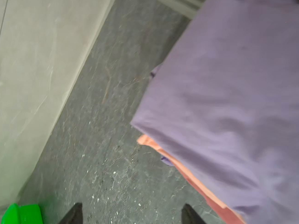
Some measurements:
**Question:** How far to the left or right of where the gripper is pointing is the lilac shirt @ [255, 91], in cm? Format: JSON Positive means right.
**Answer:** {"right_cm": 13}

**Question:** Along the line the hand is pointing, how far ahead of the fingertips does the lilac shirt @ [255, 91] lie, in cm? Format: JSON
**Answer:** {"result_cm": 9}

